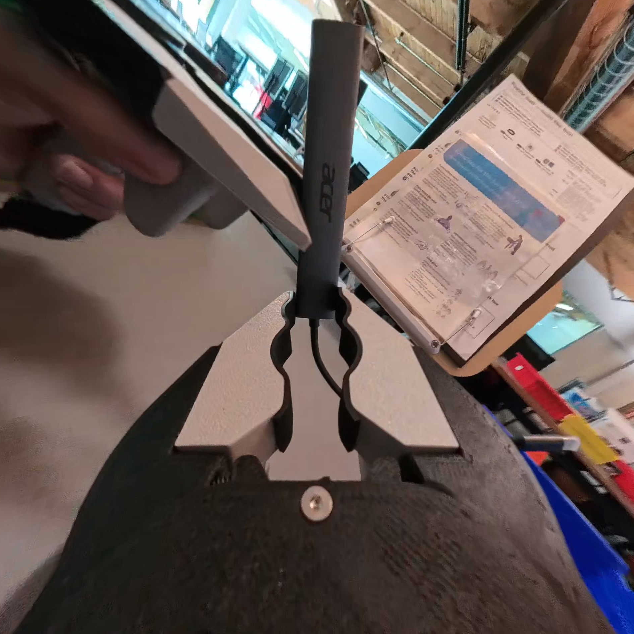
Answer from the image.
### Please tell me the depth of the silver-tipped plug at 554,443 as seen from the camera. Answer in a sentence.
The estimated depth of the silver-tipped plug at 554,443 from the camera is 261 millimeters.

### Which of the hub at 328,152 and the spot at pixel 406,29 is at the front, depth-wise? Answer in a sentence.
From the camera's viewpoint, the closer of the hub at 328,152 and the spot at pixel 406,29 is the hub at 328,152.

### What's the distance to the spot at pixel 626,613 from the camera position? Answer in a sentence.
The spot at pixel 626,613 is at a depth of 259 millimeters.

